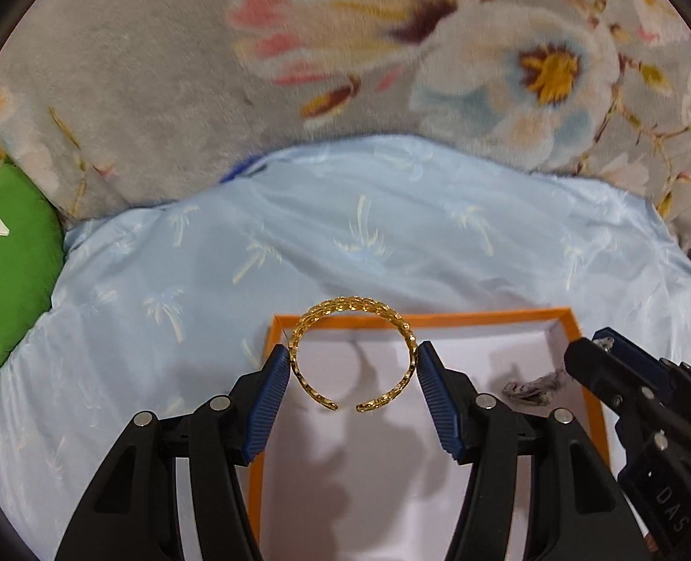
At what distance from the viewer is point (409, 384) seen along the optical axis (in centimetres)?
16.0

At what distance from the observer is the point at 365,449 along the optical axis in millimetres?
138

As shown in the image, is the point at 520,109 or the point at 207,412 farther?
the point at 520,109

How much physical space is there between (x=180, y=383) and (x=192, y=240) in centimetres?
12.5

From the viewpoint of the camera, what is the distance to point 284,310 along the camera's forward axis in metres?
0.188

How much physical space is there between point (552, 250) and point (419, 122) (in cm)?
16.0

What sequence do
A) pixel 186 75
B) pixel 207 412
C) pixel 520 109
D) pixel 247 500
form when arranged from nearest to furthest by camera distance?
pixel 207 412, pixel 247 500, pixel 186 75, pixel 520 109

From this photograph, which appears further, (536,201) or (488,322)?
(536,201)

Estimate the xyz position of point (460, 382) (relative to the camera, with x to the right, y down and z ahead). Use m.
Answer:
(0.039, 0.035, 0.086)

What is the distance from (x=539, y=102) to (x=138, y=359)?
15.58 inches

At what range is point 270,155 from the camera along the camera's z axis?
0.238 metres

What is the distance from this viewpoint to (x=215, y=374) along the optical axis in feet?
0.536

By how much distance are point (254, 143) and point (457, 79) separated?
0.624 feet

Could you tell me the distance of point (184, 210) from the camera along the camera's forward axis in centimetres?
23.9

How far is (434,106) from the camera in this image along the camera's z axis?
0.648 feet

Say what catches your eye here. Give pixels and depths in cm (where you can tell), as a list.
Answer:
- grey floral blanket (305,71): 17.0 cm
- watch (533,384): 13.2 cm
- green cushion (15,271)
- orange-rimmed white tray (487,317): 15.9 cm
- gold open cuff bracelet (351,305)
- light blue palm-print cloth (396,216): 19.9 cm

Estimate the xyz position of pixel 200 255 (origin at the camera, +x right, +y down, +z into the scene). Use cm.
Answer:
(-12.2, -2.0, 21.2)

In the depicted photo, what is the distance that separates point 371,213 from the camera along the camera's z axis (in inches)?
7.92
